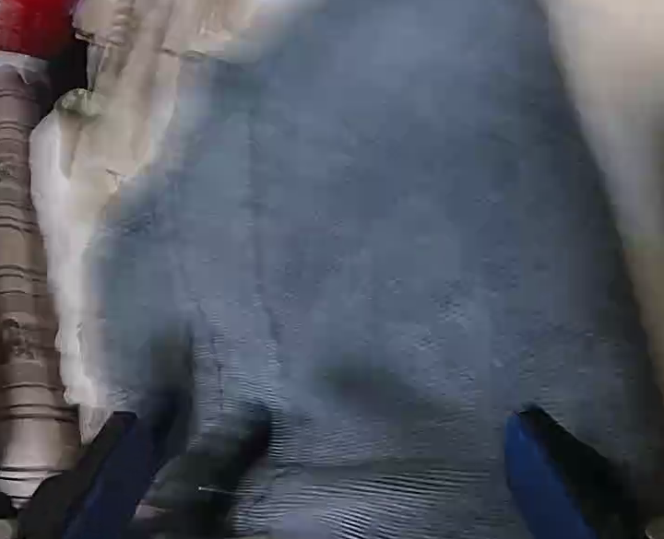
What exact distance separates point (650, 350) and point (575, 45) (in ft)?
0.194

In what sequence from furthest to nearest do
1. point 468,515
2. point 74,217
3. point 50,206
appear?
point 50,206
point 74,217
point 468,515

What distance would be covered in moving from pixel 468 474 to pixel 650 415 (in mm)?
46

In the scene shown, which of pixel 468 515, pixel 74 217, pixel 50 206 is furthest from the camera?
pixel 50 206

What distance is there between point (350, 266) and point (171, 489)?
0.100 m

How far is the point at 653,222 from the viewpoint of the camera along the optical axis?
3.31 inches

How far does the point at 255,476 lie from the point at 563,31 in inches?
6.18

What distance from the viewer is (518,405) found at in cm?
10.7

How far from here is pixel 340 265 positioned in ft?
0.505

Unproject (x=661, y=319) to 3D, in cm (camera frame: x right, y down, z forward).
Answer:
(5.5, 0.8, 8.3)

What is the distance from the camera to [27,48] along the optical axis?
81.1 cm

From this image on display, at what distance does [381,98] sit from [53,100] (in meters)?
0.853

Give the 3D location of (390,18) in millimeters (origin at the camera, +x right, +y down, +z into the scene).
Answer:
(16, -67, 141)

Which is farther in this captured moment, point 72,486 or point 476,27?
point 476,27

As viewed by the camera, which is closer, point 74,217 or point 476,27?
point 476,27

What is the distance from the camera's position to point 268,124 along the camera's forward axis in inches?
7.62

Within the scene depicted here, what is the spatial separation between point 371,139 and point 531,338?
6.9cm

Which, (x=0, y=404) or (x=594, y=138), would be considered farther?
(x=0, y=404)

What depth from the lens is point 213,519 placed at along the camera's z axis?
169 mm

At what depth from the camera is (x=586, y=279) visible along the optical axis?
0.314ft

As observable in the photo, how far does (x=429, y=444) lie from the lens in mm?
126

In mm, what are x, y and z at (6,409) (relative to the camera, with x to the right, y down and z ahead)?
(-412, 179, 621)

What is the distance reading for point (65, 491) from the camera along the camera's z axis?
83mm
